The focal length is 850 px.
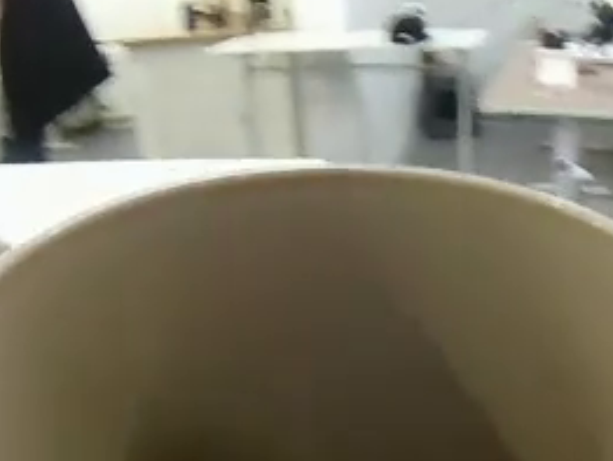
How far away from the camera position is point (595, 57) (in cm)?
265.7

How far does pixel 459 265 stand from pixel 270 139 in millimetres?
4126

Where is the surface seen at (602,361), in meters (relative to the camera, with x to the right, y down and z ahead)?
(0.035, 0.015, 0.094)

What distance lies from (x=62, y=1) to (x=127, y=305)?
409.0cm

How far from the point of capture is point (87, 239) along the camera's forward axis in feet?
0.314

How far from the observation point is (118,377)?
102 mm

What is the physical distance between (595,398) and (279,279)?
0.043 meters

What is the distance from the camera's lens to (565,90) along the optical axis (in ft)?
7.499

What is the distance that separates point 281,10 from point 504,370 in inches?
179.97

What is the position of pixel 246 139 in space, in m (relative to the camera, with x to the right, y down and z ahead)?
(-0.299, -0.461, 4.239)

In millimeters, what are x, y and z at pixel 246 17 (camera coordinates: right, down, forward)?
(-315, -1122, 4369)

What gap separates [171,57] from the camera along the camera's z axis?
4264mm

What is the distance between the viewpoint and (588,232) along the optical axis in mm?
93

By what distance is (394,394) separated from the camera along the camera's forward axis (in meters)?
0.114

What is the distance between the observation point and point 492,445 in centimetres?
11.1

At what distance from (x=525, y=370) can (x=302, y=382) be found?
30 mm

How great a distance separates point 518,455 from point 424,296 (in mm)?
25

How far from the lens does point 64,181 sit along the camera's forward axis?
5.517ft
